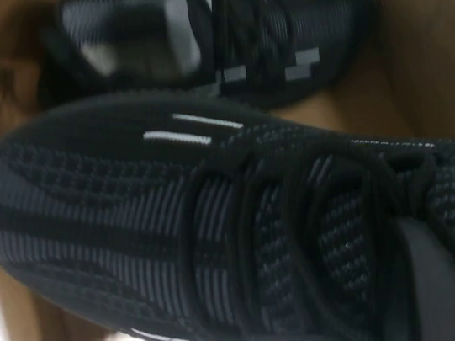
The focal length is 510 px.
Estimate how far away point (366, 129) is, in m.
0.420
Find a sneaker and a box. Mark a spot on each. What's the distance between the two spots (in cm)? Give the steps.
Sneaker: at (210, 31), depth ≈ 32.8 cm
Box: at (426, 77), depth ≈ 39.1 cm
Difference across the image ≈ 16.3 cm
Depth difference = 39.1 - 32.8 = 6.3 cm
Total distance = √(difference across the image² + depth difference²) = √(16.3² + 6.3²) = 17.5 cm
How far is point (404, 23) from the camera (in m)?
0.394
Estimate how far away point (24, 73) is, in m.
0.362
